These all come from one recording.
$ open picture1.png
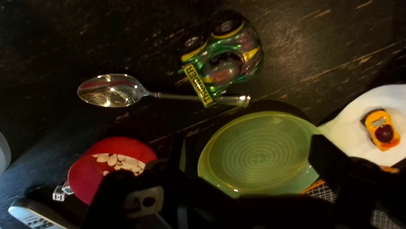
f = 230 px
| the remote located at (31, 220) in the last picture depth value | 0.37 meters |
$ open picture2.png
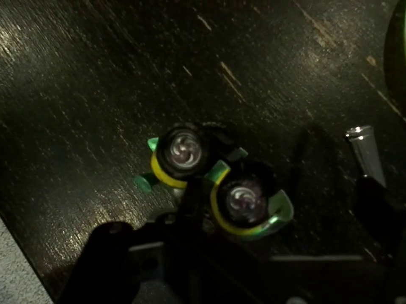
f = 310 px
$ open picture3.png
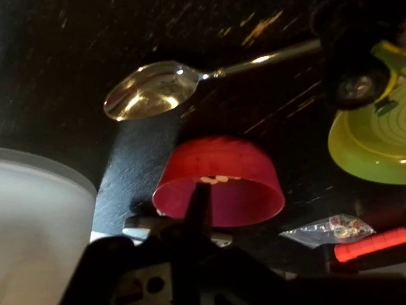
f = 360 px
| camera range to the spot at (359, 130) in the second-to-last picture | 0.20 meters |
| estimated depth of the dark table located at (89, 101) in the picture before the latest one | 0.24 meters |
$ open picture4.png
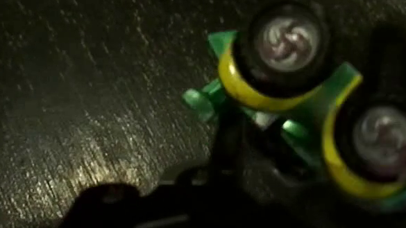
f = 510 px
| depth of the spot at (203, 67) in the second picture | 0.22 meters |
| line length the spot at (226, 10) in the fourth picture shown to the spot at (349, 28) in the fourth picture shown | 0.05 meters |
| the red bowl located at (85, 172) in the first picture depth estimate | 0.31 meters |
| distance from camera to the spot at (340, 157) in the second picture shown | 0.20 meters |
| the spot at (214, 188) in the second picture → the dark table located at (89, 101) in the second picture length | 0.13 meters |
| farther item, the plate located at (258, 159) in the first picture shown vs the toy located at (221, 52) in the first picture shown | the plate |
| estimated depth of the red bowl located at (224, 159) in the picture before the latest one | 0.28 meters |
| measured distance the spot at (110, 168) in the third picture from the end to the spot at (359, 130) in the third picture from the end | 0.17 meters |
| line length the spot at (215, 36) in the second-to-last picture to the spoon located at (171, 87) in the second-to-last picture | 0.05 meters |
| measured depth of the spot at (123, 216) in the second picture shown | 0.22 meters |
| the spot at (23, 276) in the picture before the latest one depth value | 0.33 meters |
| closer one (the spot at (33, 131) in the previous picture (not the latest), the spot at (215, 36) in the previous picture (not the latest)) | the spot at (215, 36) in the previous picture (not the latest) |
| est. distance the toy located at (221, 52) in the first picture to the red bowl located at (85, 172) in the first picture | 0.24 meters |
